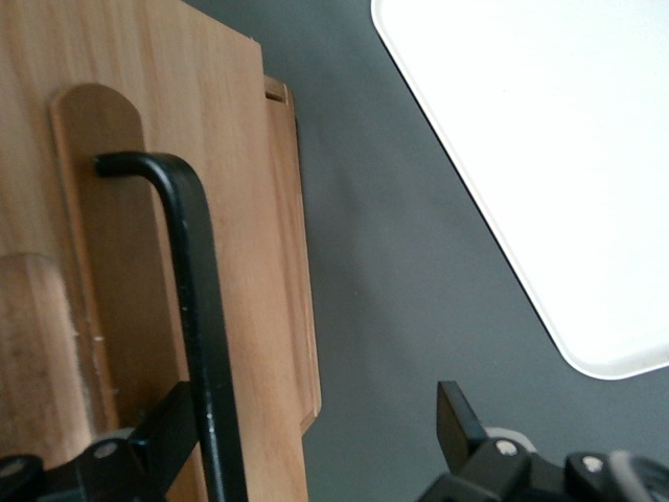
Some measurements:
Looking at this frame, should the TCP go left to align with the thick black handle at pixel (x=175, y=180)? yep
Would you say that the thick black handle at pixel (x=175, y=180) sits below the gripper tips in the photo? nope
